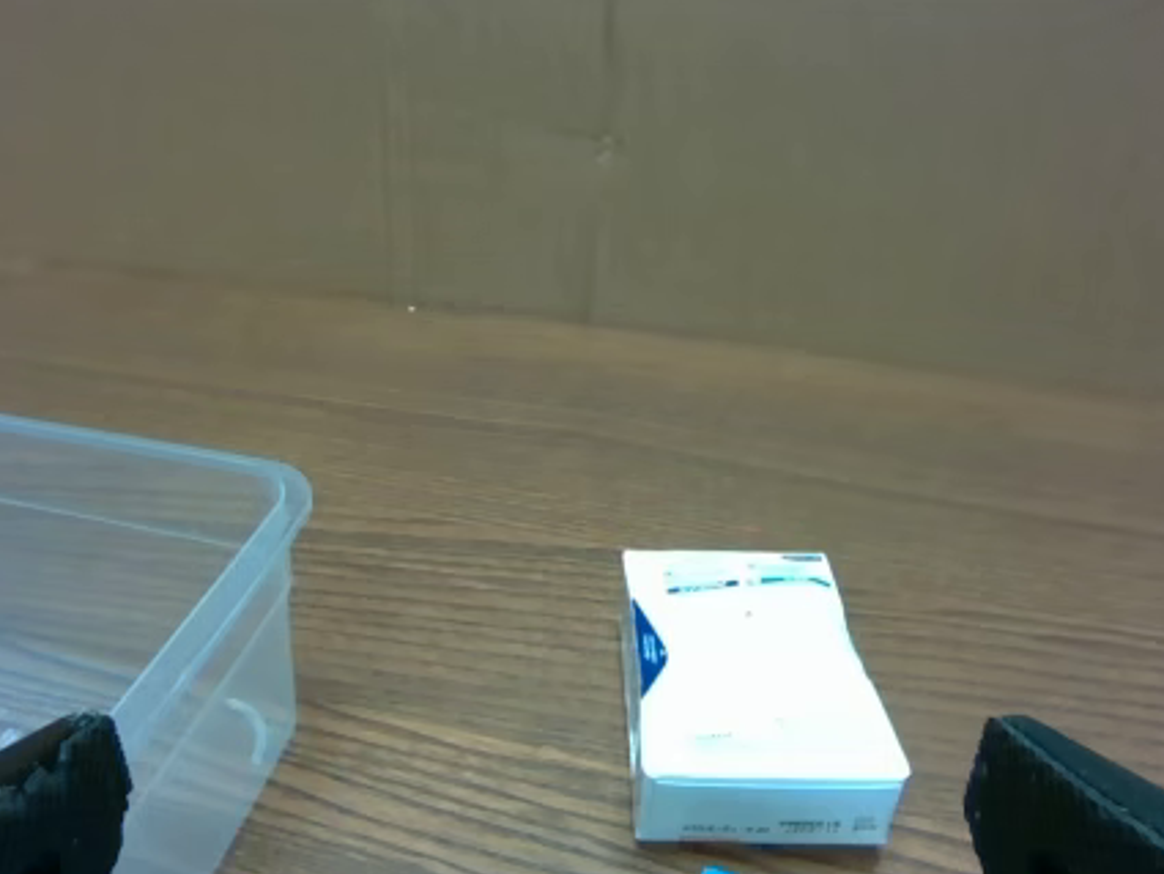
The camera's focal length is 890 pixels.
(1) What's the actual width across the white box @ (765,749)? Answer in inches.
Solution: roughly 3.1 inches
